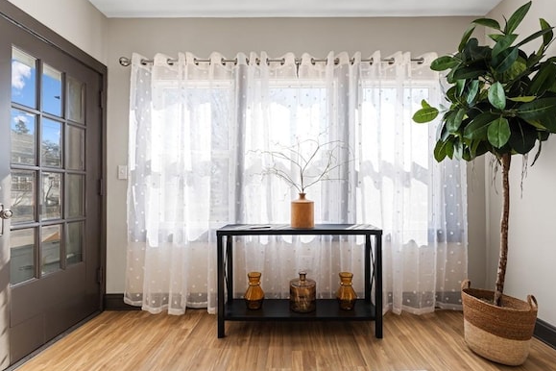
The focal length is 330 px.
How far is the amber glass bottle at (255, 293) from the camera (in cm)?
231.1
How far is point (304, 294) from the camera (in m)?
2.242
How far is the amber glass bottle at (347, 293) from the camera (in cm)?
229.9
